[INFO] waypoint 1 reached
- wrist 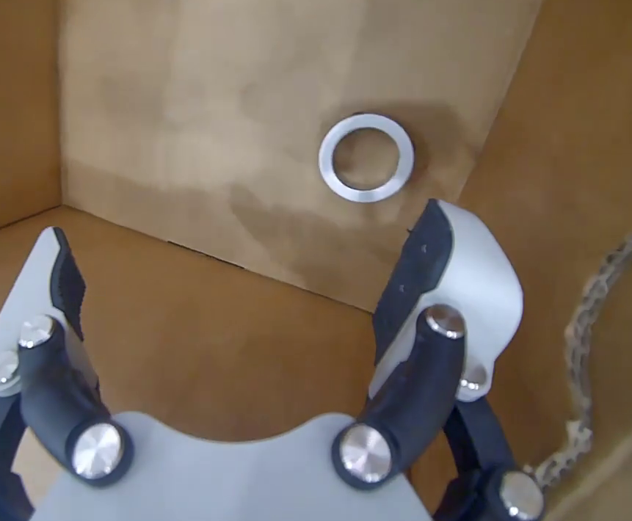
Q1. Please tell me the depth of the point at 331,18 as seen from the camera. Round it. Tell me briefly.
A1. Somewhere near 18cm.

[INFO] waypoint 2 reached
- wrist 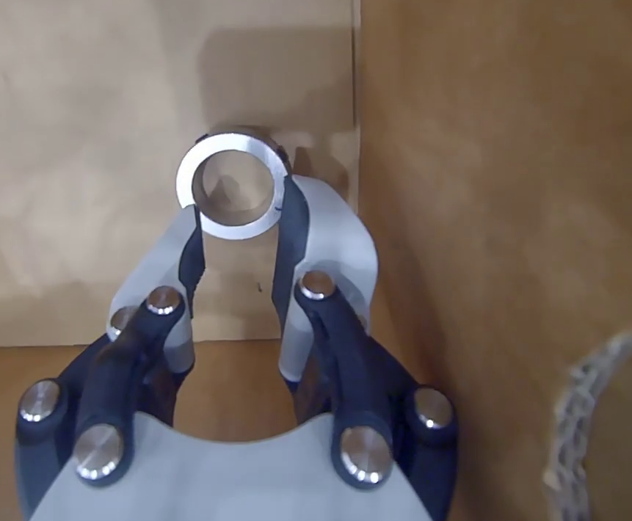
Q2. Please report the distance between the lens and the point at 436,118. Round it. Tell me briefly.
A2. Maybe 8cm.

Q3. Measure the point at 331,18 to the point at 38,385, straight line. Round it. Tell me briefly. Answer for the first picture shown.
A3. Around 21cm, point to point.

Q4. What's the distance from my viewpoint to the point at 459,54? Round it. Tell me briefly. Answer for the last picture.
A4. Close to 7cm.

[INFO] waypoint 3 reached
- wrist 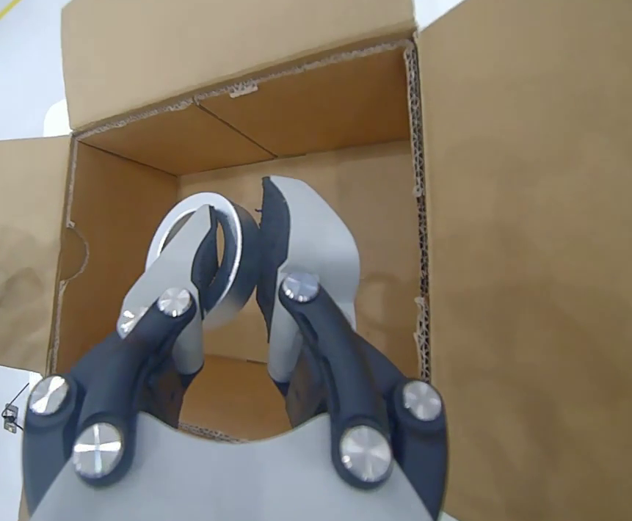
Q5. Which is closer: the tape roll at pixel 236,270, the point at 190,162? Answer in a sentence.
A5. The tape roll at pixel 236,270 is closer.

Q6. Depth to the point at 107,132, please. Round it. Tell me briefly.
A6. Close to 28cm.

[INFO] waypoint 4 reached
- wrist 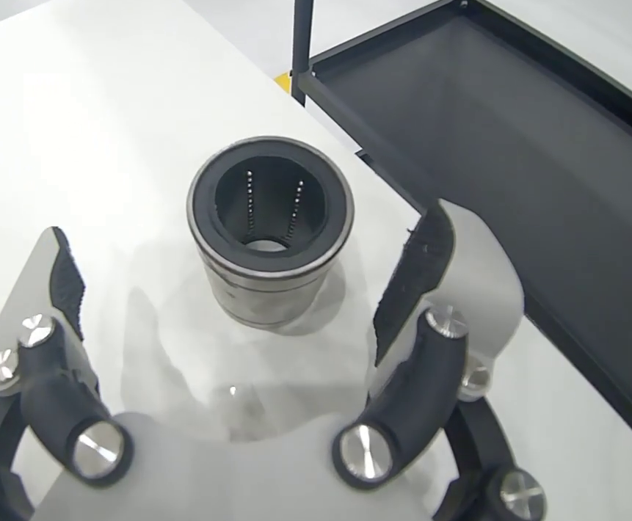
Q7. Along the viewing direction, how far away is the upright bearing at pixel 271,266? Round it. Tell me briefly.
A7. 9cm, roughly.

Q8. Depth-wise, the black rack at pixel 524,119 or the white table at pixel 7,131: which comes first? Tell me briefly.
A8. Should be the white table.

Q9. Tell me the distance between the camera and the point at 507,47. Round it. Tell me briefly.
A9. 56cm or so.

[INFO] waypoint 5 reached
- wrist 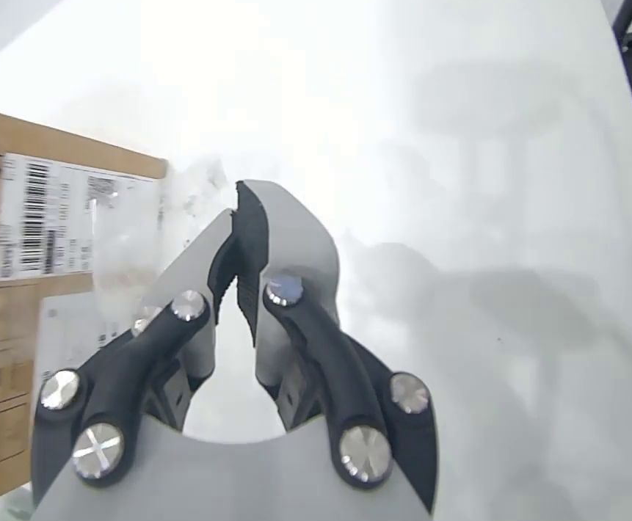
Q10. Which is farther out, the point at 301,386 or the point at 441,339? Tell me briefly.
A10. The point at 441,339, by depth.

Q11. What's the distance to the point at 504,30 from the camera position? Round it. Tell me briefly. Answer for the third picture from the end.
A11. Estimated at 15cm.

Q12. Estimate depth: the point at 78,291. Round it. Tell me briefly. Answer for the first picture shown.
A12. Somewhere near 10cm.

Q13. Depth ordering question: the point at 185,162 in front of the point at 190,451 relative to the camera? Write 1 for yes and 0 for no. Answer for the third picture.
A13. 0

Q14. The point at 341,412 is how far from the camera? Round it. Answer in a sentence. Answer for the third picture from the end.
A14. Its depth is about 7cm.

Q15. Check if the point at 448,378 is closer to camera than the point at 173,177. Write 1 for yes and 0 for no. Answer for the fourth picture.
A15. 1

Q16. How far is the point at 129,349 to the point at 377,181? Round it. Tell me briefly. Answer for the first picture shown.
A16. Looks like 17cm.

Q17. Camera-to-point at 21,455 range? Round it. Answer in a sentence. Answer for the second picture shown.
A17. The point at 21,455 sits about 6cm away.

